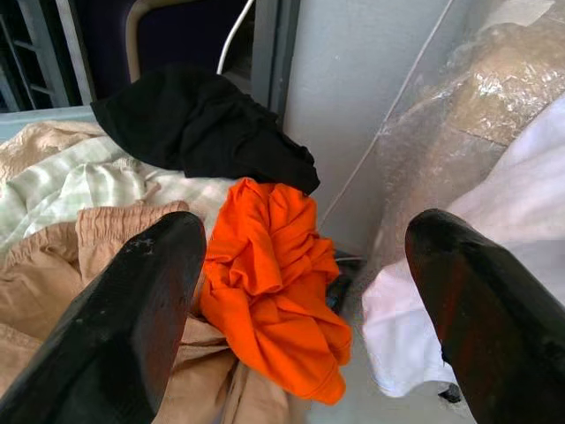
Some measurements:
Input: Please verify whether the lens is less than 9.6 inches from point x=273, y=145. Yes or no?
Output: no
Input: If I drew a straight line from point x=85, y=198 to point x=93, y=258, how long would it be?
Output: Best guess: 3.4 inches.
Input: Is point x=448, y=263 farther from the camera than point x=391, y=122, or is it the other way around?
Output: point x=391, y=122
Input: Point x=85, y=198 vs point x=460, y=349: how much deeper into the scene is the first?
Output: by 11.1 inches
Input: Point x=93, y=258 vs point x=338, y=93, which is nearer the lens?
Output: Point x=93, y=258 is closer to the camera.
